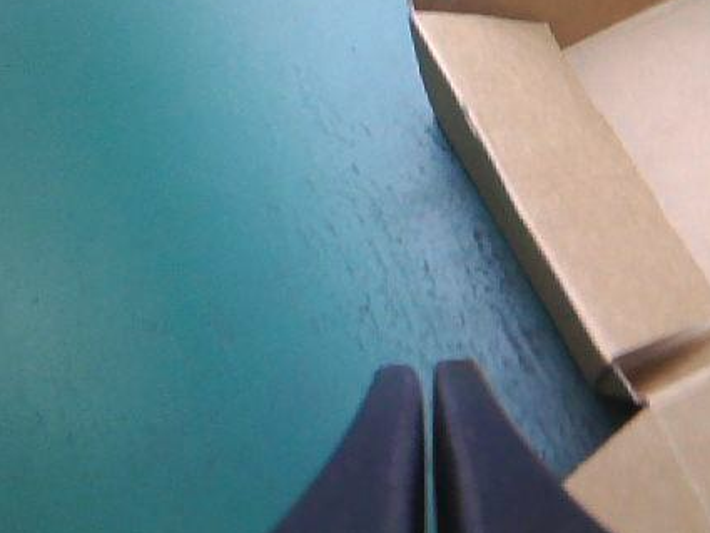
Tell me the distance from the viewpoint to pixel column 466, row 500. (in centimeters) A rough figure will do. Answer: Maybe 8 centimeters.
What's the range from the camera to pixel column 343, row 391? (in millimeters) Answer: The depth is 429 millimeters.
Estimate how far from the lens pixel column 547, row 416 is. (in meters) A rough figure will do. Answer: It's 0.41 meters away.
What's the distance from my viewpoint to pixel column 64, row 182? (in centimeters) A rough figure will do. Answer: Depth: 50 centimeters.
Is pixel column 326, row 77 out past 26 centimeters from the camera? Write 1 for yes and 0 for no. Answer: 1
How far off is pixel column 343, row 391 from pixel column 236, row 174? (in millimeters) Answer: 140 millimeters
